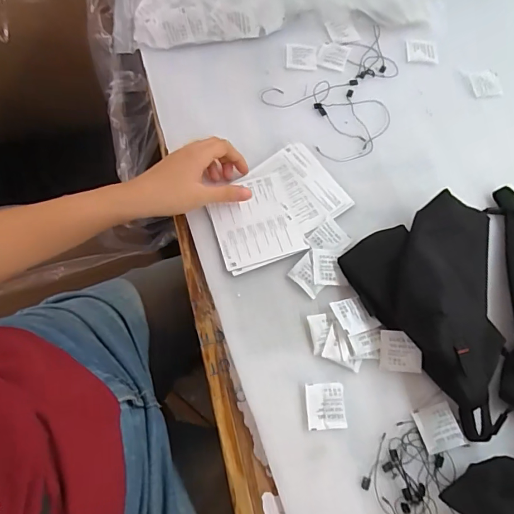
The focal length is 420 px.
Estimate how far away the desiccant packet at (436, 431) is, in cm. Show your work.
Edges: (429, 406), (448, 450)
Physical size ≈ 4.6 cm
Size in the image = √((448 - 429)² + (450 - 406)²) = 48 px
Depth = focal length × physical size / size in the image = 420 × 4.6 / 48 = 40.2 cm
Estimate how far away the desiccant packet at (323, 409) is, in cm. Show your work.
Edges: (325, 383), (325, 430)
Physical size ≈ 4.6 cm
Size in the image = 430 - 383 = 47 px
Depth = focal length × physical size / size in the image = 420 × 4.6 / 47 = 41.1 cm
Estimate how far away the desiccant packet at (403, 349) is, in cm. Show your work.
Edges: (400, 331), (400, 372)
Physical size ≈ 4.2 cm
Size in the image = 372 - 331 = 41 px
Depth = focal length × physical size / size in the image = 420 × 4.2 / 41 = 43.0 cm
